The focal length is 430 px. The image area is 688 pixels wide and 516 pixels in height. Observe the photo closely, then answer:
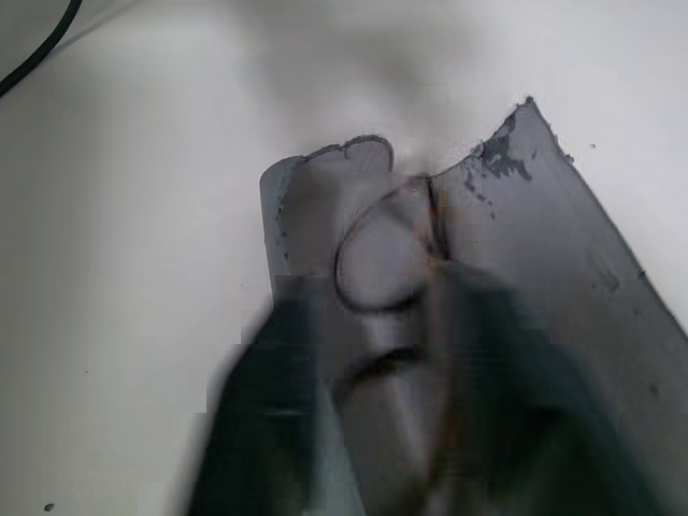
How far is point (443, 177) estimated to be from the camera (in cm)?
16.2

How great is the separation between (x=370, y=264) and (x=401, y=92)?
13.0 cm

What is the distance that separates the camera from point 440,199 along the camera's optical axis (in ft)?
0.51

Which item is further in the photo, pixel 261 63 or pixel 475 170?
pixel 261 63

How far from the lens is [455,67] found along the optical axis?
0.24 metres

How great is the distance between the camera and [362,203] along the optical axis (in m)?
0.15

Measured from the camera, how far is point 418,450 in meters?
0.11

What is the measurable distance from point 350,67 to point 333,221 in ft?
0.44

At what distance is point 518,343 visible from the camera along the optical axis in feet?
0.22

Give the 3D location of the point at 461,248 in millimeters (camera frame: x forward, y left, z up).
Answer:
(143, -42, 2)

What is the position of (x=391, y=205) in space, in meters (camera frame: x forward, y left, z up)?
(0.155, -0.019, 0.018)

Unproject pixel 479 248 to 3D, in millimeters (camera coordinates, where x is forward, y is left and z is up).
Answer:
(141, -47, 2)

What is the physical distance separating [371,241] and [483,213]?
0.04 m

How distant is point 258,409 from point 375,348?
0.240 ft

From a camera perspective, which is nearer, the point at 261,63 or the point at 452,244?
the point at 452,244

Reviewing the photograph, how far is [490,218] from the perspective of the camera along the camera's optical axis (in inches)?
5.76

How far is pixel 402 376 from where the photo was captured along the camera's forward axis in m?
0.13

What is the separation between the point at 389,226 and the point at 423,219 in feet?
0.04

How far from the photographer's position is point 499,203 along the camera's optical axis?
148mm

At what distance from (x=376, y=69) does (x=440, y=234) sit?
13.8 centimetres
